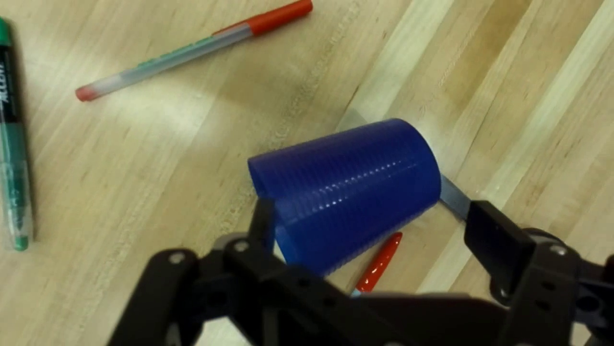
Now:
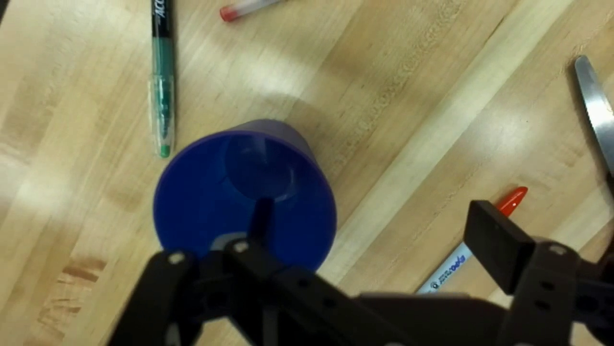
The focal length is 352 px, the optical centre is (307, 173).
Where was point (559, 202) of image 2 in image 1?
[432, 241]
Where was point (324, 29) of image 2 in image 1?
[193, 103]
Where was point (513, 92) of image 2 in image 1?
hidden
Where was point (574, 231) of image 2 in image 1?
[449, 264]
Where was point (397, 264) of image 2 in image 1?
hidden
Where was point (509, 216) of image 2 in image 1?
[392, 259]
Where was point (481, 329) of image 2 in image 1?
on the gripper
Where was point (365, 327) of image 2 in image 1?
on the gripper
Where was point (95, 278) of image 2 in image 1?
out of view
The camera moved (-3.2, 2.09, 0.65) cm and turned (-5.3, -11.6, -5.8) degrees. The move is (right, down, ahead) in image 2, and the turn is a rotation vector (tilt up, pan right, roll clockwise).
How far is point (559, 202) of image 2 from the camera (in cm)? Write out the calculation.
Same point in image 1: (432, 241)
Lens distortion: small
Without the rotation = (432, 241) rotated by (5.3, 11.6, 5.8) degrees = (510, 230)
Disparity in x = 510 − 559 = -49 px
Pixels from centre = 510 − 307 = 203 px
Depth = (focal length × move right − pixels from centre × move ahead) ÷ disparity = (352 × (-3.2) − 203 × 0.65) ÷ (-49) = (-1126.4 − 131.95) ÷ (-49) = -1258.35 ÷ (-49) = 25.7 cm
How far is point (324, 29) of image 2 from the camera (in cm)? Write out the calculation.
Same point in image 1: (193, 103)
Lens distortion: small
Without the rotation = (193, 103) rotated by (5.3, 11.6, 5.8) degrees = (275, 65)
Disparity in x = 275 − 324 = -49 px
Pixels from centre = 275 − 307 = -32 px
Depth = (focal length × move right − pixels from centre × move ahead) ÷ disparity = (352 × (-3.2) − (-32) × 0.65) ÷ (-49) = (-1126.4 − (-20.8)) ÷ (-49) = -1105.6 ÷ (-49) = 22.6 cm
